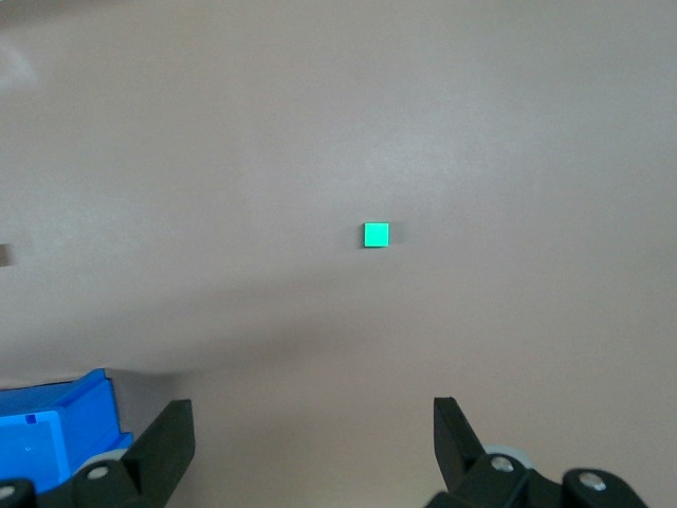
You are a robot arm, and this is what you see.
| depth reading for the spot at 30,251 | 664 mm |
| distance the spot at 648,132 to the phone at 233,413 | No phone in view |
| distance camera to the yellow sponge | No yellow sponge in view |
